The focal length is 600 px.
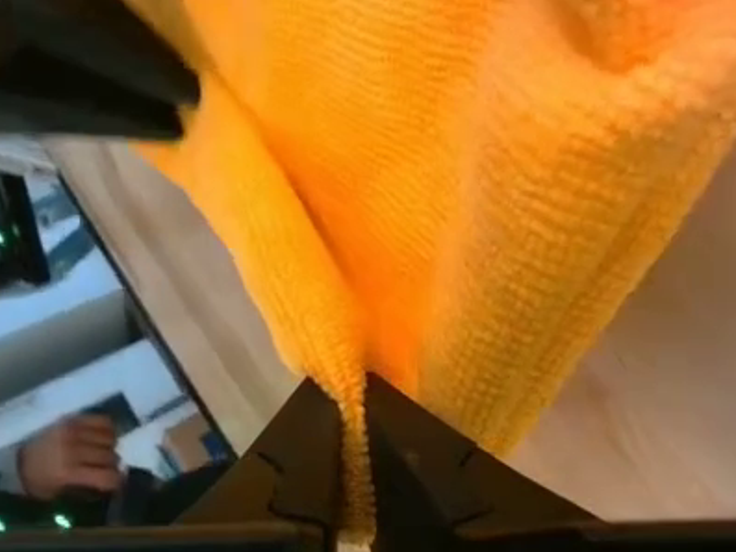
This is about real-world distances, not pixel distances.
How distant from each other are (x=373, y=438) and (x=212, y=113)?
0.343ft

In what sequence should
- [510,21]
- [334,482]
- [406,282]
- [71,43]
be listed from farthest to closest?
[71,43], [406,282], [510,21], [334,482]

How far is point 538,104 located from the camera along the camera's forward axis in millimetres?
88

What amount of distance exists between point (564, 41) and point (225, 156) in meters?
0.088

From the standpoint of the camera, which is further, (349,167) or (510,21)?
(349,167)

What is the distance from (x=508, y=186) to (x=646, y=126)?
2.0 centimetres

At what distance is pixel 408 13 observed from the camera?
10.6 centimetres

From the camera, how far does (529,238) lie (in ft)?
0.310

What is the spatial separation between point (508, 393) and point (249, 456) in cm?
5.3

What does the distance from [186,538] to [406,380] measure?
0.271 ft

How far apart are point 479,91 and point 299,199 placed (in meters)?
0.053

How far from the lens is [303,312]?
0.113 m

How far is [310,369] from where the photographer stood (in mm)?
103

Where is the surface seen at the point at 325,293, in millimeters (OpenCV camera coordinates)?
(-9, 3, 118)

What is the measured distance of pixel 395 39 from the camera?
10.9 cm

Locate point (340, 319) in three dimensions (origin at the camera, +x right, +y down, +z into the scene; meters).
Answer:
(-0.005, 0.008, 0.113)

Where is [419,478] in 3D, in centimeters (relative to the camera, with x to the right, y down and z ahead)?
(0.6, 2.3, 6.9)

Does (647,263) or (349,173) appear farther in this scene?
(349,173)

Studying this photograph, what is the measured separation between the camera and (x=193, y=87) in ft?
0.513

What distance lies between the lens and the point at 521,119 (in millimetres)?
90

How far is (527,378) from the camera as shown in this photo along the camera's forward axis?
0.345 ft

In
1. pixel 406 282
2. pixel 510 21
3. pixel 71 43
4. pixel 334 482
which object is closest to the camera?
pixel 334 482

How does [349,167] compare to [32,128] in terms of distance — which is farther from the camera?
[32,128]
